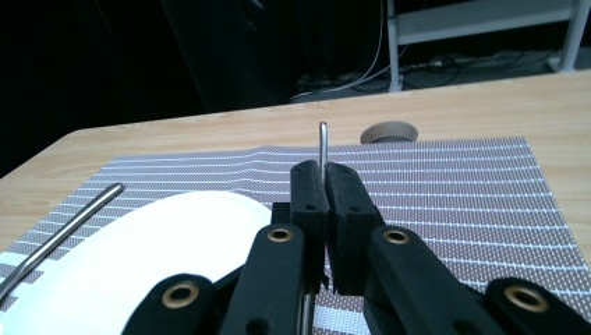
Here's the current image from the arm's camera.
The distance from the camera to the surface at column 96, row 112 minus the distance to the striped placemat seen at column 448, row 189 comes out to 41.7 inches.
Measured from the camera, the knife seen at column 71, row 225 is 11.3 inches away.
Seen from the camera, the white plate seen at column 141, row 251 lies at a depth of 9.0 inches.
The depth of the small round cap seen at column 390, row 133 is 10.8 inches.
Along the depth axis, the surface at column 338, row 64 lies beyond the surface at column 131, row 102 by 21.8 inches.
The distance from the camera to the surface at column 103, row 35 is 46.4 inches.
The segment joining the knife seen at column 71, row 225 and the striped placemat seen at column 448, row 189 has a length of 13.0 inches.
